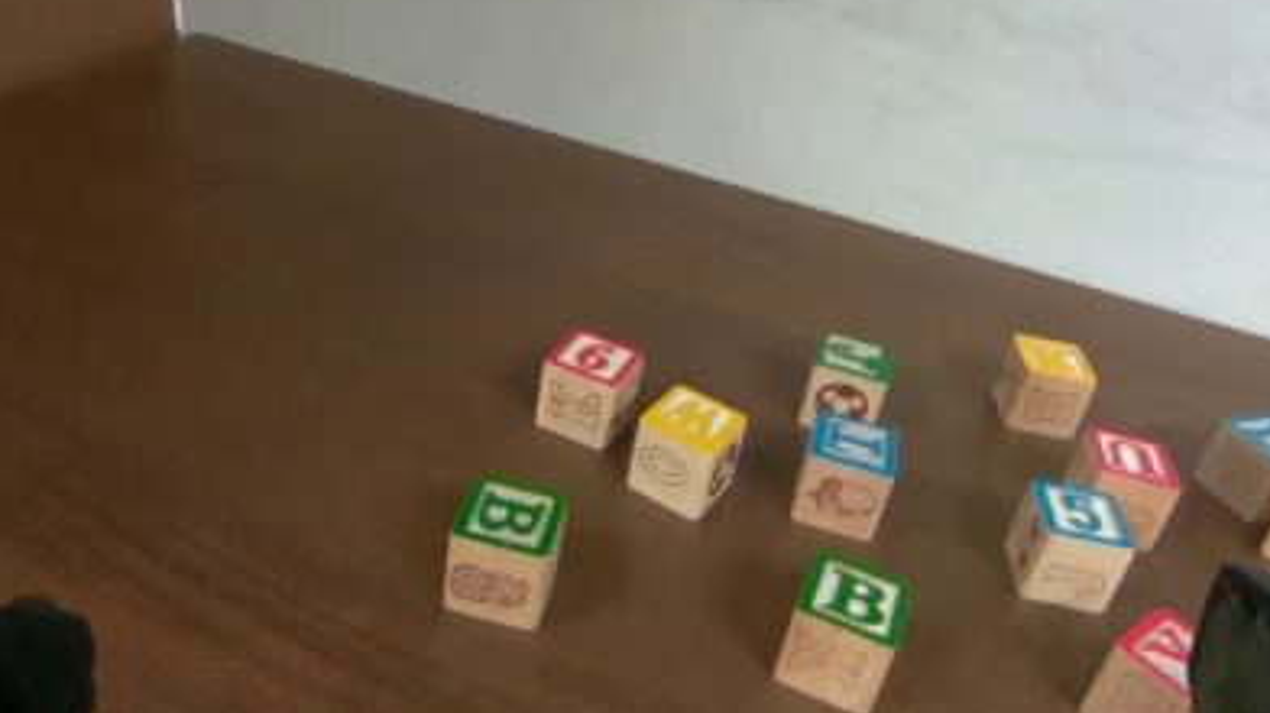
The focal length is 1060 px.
Question: Which direction should the block at <843, 636> be nudged, left or right, to bring it sideways toward the wooden cube at <503, 533> in the picture?
Answer: Left

Question: In a mirrored, selfie-style preview of this shot, which way from the block at <843, 636> is the wooden cube at <503, 533>: left or right?
Answer: Right

